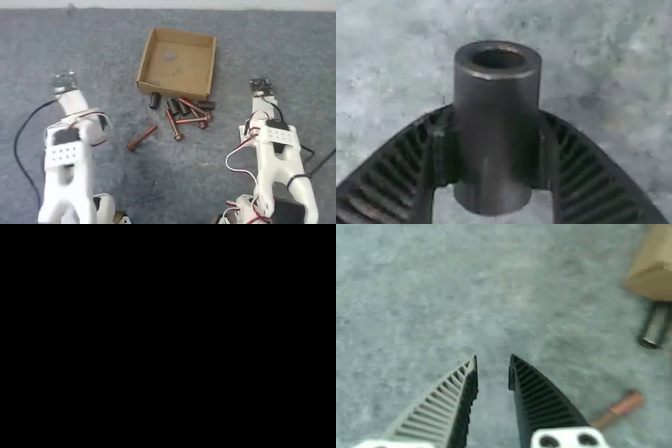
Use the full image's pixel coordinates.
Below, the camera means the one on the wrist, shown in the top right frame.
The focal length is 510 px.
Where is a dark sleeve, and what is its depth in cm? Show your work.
Location: (496, 92)
Edges: (494, 40), (501, 214)
Apparent span = √((501 − 494)² + (214 − 40)²) = 174 px
Actual span ≈ 3.9 cm
Depth = focal length × actual span / apparent span = 510 × 3.9 / 174 = 11.4 cm
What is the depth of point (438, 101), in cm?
13.5
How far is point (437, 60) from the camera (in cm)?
13.3
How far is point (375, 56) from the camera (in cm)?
13.2
